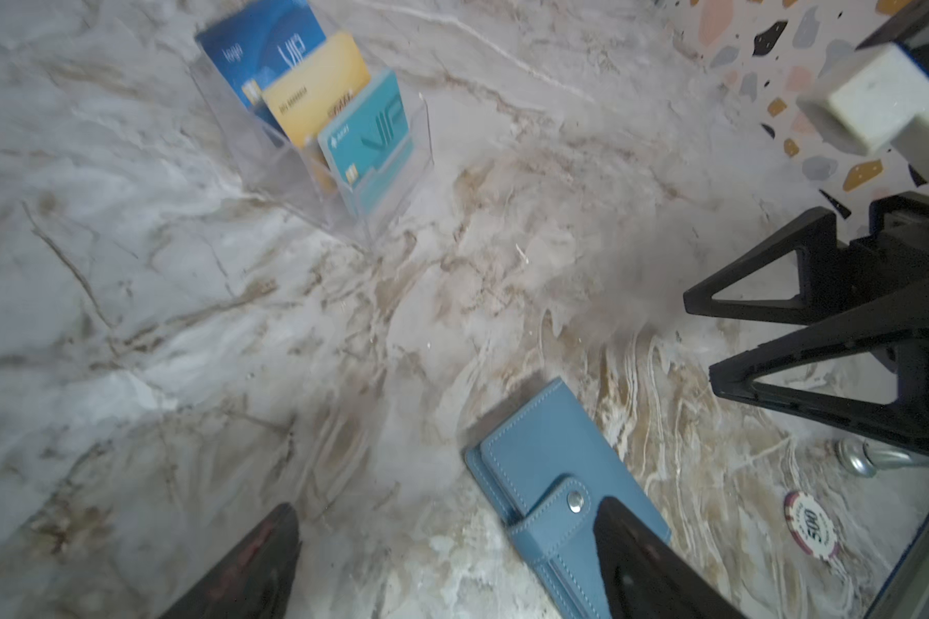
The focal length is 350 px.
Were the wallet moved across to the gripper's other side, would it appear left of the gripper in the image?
Yes
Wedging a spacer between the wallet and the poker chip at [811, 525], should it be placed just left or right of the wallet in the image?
Right
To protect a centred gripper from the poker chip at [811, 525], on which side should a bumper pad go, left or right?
Right
